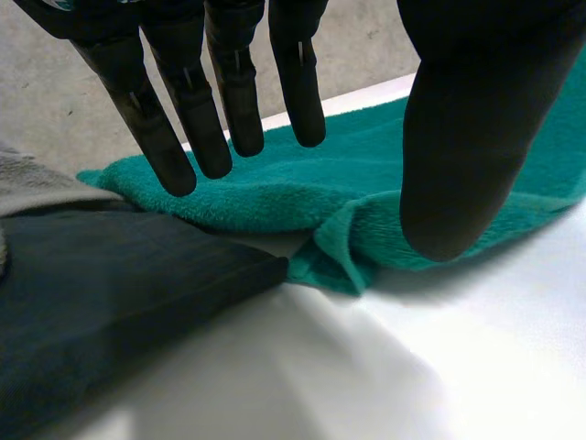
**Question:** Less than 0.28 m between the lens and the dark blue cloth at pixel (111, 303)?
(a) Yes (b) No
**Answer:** a

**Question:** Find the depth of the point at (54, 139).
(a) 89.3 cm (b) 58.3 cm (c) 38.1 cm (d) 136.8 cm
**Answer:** b

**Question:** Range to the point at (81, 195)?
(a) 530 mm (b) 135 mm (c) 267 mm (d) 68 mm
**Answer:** c

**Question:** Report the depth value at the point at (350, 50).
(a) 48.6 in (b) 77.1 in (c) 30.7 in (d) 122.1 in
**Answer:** c

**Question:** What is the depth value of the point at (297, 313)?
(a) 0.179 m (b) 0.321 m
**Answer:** a

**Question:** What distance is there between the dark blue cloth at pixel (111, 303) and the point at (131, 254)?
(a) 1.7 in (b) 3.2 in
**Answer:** a

